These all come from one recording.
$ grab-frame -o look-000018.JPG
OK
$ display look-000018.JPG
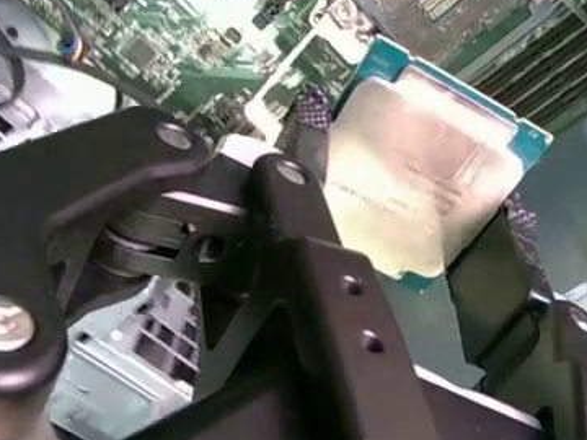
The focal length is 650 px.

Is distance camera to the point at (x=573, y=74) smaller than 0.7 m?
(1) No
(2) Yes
2
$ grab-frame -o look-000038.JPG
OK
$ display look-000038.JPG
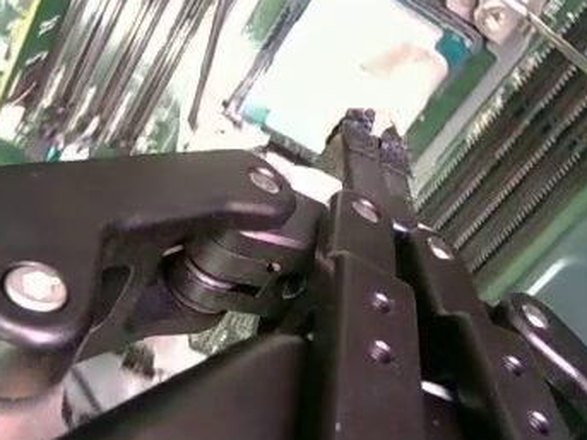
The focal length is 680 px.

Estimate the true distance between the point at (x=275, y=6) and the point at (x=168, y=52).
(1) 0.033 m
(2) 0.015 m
1
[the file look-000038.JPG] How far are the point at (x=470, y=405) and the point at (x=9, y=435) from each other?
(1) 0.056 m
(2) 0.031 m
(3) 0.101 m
1
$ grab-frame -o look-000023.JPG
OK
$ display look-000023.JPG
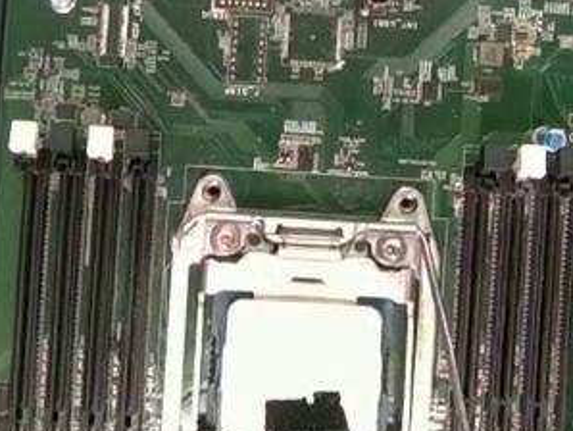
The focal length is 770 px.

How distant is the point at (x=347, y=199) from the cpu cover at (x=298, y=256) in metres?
0.022 m
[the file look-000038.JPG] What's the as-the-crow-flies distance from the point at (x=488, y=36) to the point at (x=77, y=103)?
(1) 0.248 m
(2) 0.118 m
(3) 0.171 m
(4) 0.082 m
2
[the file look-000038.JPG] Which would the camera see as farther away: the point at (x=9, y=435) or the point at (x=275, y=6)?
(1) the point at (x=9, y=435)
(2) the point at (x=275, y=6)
2
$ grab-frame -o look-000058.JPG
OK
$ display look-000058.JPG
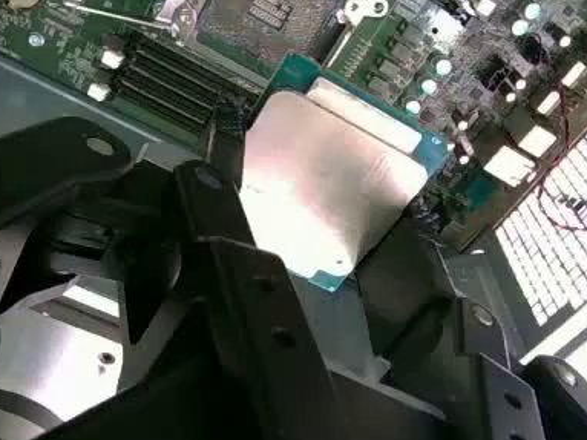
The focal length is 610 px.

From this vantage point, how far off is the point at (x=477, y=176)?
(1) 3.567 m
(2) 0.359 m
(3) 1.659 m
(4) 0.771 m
2
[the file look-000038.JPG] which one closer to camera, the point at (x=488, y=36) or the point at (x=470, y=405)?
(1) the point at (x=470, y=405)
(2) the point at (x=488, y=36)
1
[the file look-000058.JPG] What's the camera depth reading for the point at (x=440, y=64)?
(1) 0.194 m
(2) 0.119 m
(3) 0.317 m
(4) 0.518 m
3
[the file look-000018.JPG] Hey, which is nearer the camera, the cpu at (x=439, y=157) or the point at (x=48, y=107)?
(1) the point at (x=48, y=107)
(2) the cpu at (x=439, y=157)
2
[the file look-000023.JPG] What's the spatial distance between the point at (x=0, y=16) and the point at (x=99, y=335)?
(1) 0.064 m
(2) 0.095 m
2
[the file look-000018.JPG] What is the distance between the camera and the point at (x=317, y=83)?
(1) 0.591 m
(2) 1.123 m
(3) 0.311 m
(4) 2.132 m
3
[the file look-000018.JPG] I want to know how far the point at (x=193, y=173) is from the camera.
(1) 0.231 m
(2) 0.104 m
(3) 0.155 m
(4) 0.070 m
2
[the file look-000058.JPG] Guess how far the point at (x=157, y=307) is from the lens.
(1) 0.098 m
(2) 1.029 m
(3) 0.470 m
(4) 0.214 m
1
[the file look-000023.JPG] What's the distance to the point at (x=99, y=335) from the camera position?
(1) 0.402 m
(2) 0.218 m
2
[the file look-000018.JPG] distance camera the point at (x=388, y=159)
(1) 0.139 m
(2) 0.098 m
1
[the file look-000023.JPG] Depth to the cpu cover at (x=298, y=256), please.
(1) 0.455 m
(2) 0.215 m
2
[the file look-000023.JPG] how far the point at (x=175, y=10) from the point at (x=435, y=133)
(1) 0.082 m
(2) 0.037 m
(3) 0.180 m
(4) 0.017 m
1
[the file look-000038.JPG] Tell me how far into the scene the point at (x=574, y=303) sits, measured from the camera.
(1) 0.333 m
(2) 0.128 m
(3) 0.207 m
3
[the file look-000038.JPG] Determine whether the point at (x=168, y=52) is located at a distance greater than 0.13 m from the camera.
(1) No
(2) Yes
2
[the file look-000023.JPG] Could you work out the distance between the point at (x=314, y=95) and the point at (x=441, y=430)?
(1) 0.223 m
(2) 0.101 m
2
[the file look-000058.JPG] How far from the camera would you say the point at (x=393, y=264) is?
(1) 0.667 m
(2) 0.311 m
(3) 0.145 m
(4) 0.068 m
3
